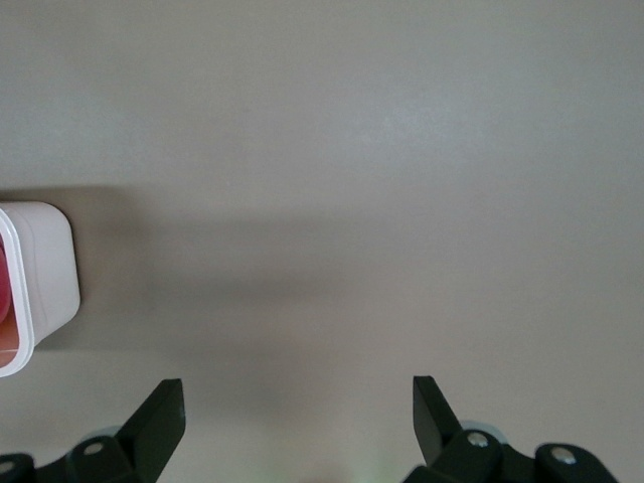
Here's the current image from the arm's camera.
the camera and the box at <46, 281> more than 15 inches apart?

Yes

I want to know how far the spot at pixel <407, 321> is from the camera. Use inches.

Approximately 23.6 inches

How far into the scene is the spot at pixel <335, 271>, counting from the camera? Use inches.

Approximately 23.3 inches

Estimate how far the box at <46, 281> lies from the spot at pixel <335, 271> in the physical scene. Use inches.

Approximately 15.8 inches

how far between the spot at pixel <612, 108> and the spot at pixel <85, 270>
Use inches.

Approximately 31.8 inches

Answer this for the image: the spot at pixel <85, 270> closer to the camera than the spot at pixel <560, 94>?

No

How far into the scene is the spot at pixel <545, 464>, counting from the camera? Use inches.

Approximately 3.7 inches

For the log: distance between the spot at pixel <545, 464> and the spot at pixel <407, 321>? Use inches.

Approximately 20.3 inches

